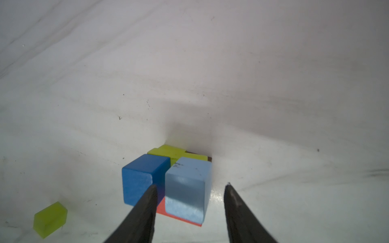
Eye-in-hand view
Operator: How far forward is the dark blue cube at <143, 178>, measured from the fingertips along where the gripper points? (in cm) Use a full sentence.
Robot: The fingertips would come level with the dark blue cube at <143, 178> after a forward move of 1.2 cm.
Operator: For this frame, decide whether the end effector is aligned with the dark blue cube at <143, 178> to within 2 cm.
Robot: Nope
